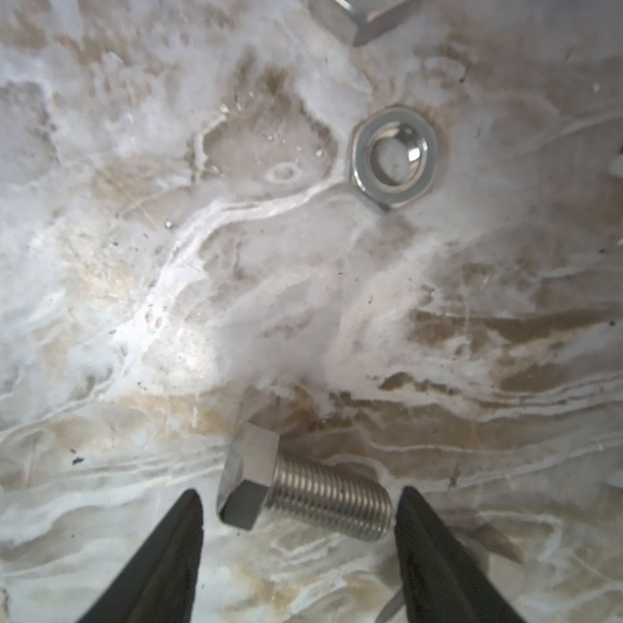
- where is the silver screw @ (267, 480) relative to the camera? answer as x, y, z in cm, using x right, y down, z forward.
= -0.8, 4.1, 9.0
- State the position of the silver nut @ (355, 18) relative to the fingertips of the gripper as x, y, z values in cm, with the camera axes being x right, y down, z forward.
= 1.2, -11.2, -1.5
